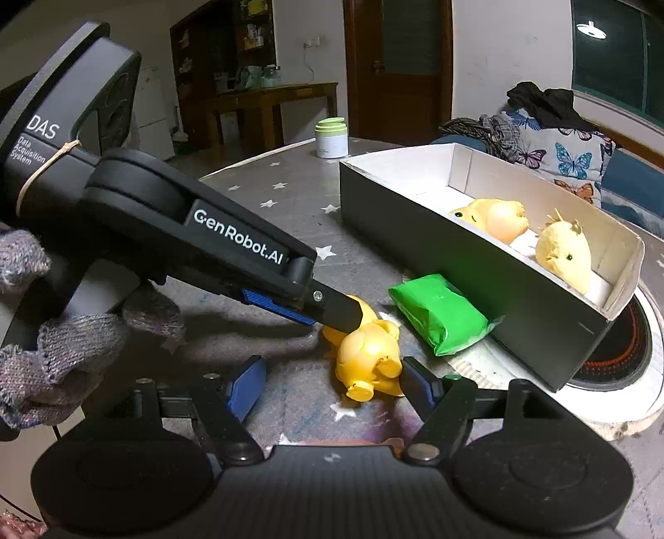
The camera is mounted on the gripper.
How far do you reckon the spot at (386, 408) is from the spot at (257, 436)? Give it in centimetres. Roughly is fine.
~8 centimeters

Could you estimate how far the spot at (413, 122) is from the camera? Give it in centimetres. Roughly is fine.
~206 centimeters

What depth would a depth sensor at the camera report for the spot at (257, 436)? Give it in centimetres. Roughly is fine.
~16 centimeters

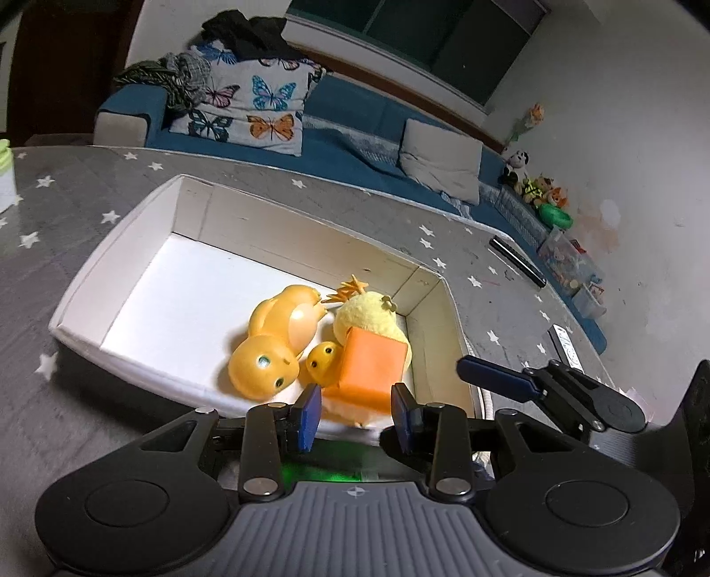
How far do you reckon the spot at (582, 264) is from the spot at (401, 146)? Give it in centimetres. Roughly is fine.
~133 centimeters

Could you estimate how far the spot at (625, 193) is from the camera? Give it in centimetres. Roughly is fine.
~154 centimeters

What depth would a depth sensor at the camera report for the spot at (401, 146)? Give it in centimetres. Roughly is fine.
~183 centimeters

